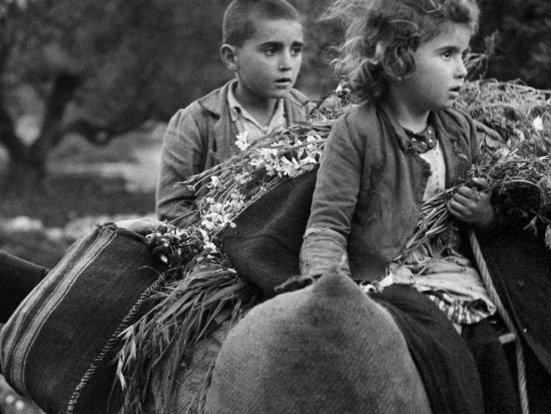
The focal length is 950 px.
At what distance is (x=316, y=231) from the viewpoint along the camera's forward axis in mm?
2265

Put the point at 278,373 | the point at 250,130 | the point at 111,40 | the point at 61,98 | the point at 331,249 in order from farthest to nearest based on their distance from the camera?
the point at 61,98 > the point at 111,40 > the point at 250,130 > the point at 331,249 > the point at 278,373

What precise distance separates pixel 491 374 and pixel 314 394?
550 mm

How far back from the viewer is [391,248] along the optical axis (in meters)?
2.34

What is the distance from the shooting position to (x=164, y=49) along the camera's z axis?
55.5 ft

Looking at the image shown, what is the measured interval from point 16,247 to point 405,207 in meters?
7.75

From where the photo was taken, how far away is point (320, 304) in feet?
5.79

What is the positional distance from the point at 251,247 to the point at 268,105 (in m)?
1.36

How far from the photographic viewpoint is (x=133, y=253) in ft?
8.33

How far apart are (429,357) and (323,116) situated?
1.02 metres

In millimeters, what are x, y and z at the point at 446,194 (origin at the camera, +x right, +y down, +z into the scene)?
(418, -30, 2369)

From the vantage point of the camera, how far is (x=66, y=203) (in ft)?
62.9

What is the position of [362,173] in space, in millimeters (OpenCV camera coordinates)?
(213, -82, 2352)

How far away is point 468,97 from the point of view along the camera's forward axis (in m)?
2.77

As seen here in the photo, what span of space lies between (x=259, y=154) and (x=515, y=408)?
3.00ft

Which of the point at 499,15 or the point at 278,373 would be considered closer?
the point at 278,373

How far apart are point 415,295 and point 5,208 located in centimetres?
1652

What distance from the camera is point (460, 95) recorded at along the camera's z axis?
9.05 ft

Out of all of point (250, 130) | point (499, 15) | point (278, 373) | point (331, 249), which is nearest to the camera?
point (278, 373)

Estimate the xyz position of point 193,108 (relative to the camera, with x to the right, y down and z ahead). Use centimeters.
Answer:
(-31, -37, 353)

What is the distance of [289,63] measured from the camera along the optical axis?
3468mm

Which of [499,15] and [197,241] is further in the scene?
[499,15]
